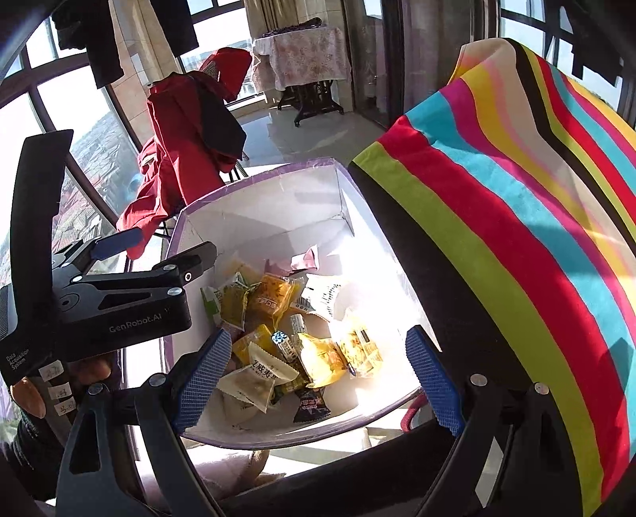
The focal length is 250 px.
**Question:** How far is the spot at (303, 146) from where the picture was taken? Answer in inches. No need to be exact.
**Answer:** I'd say 58 inches.

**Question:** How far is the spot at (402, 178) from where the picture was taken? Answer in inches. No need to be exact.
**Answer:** I'd say 9 inches.

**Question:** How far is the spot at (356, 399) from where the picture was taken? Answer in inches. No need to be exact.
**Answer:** I'd say 10 inches.

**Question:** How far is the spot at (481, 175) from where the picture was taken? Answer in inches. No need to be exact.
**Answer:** I'd say 9 inches.

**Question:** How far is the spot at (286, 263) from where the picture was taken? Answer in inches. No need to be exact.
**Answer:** I'd say 14 inches.

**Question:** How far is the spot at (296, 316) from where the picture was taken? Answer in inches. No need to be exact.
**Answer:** I'd say 12 inches.

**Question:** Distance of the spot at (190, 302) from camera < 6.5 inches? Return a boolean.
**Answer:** False

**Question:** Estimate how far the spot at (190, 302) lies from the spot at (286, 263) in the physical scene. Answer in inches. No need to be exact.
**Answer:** The distance is about 6 inches.

